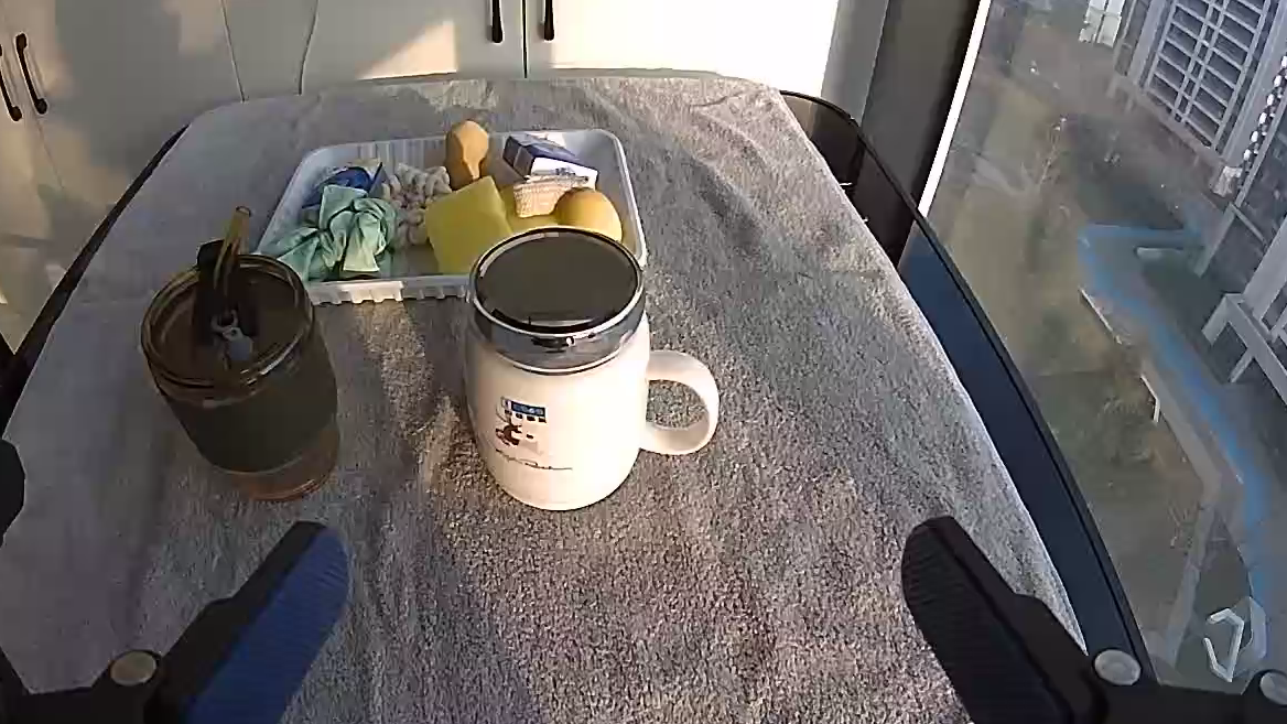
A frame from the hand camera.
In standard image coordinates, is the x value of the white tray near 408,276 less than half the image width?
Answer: yes
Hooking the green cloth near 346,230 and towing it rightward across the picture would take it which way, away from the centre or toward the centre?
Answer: toward the centre
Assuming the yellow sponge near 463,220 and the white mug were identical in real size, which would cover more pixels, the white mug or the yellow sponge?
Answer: the white mug
